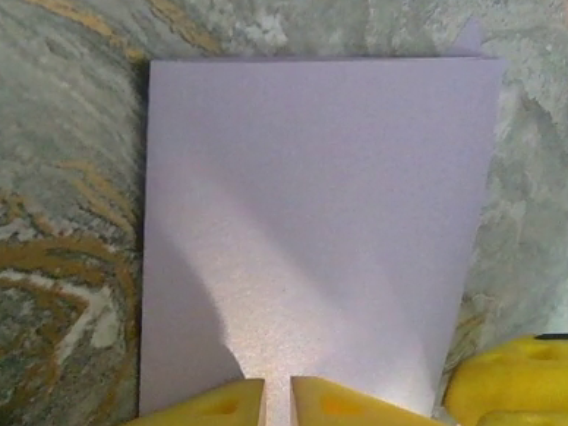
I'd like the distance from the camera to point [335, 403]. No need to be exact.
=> 0.08 meters.
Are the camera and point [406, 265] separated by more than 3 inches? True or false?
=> True.
